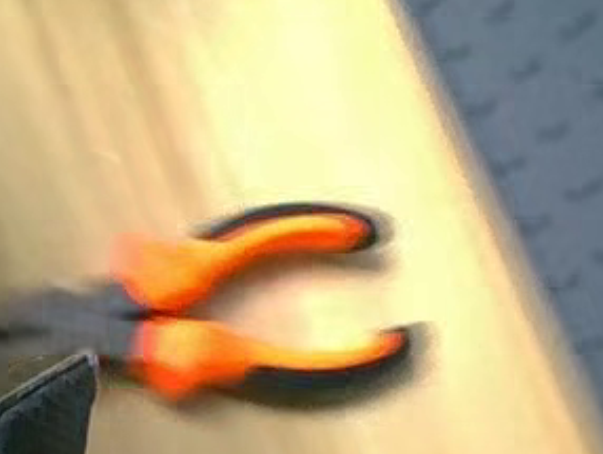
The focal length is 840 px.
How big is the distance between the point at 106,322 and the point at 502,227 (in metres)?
0.168

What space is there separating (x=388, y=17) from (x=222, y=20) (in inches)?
3.22

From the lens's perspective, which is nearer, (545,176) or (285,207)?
(285,207)

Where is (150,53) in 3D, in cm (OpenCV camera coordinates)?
(-4.7, -5.3, 26.5)

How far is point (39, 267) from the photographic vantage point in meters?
0.210

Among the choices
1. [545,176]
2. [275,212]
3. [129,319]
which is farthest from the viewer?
[545,176]

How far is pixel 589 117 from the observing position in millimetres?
287

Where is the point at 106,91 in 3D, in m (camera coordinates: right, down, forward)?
(-0.057, -0.039, 0.250)

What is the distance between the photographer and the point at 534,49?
0.302 metres

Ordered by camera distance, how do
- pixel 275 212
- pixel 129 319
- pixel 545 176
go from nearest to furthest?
pixel 129 319 → pixel 275 212 → pixel 545 176

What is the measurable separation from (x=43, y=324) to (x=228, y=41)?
13.0 centimetres

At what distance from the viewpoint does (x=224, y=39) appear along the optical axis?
287 millimetres

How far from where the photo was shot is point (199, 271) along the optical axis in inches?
8.77

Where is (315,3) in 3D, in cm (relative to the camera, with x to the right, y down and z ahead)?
(0.5, -8.3, 32.3)

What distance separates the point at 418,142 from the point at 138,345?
0.152m

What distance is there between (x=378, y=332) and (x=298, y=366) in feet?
0.143

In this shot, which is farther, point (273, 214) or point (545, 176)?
point (545, 176)

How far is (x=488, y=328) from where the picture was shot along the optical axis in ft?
0.960

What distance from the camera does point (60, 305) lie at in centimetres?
20.2

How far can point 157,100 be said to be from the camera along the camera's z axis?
258mm

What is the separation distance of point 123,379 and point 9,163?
0.064 meters

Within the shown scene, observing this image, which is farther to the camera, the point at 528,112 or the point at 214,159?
the point at 528,112

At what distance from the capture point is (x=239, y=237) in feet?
0.772
